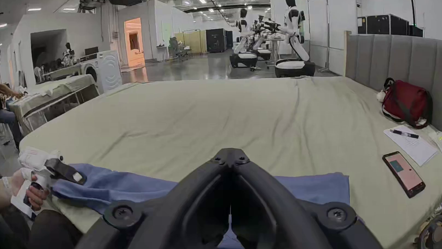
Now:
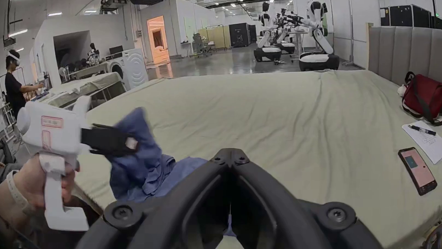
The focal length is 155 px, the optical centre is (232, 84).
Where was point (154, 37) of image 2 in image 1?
[131, 40]
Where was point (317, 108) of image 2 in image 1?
[296, 114]
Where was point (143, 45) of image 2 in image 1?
[118, 47]
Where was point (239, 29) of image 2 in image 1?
[216, 34]
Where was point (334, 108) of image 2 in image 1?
[312, 114]
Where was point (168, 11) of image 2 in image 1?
[146, 13]
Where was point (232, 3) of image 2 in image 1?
[210, 9]
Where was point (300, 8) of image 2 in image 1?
[278, 16]
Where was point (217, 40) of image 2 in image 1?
[193, 45]
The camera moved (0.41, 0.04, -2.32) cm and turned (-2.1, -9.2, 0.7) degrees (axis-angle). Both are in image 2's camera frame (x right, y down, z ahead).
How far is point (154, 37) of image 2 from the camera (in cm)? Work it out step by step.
Same point in image 1: (131, 40)
Lens distortion: too large to triangulate
Depth by eye ≈ 737.0 cm
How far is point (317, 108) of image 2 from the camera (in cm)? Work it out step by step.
Same point in image 1: (296, 114)
Lens distortion: too large to triangulate
Depth by eye ≈ 55.6 cm
